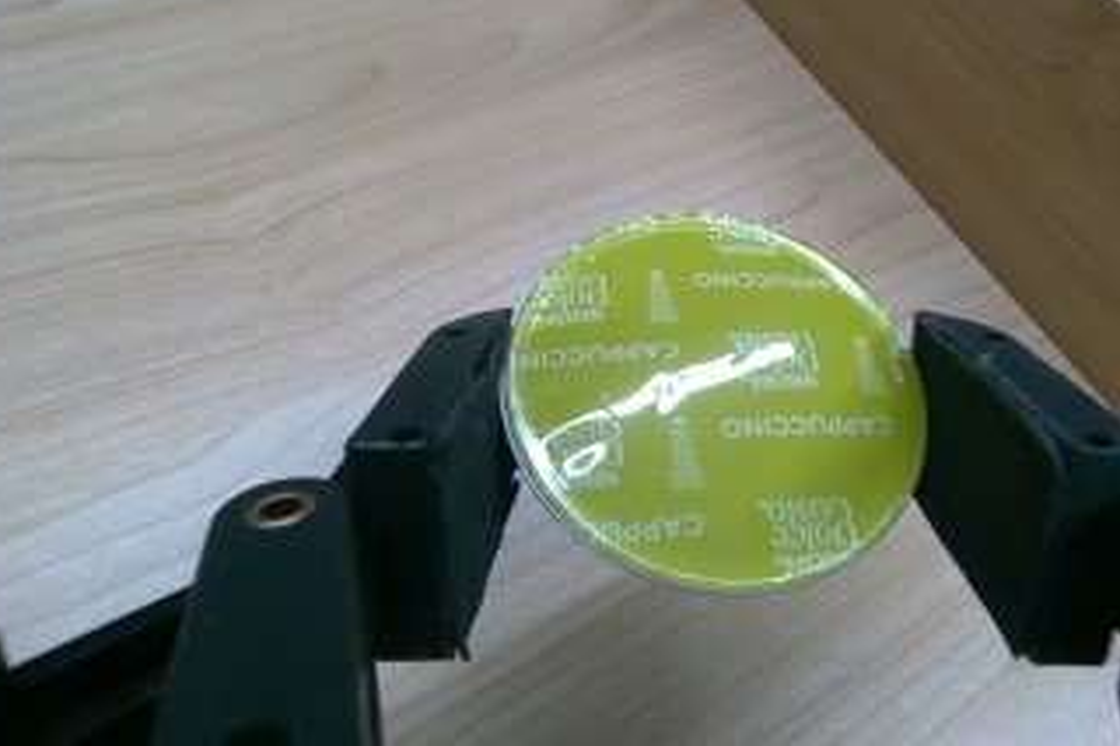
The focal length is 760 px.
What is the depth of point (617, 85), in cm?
22.9
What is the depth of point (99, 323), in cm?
16.7
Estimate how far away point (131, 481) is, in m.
0.151
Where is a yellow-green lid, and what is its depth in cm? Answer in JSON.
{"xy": [715, 404], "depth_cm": 8.0}
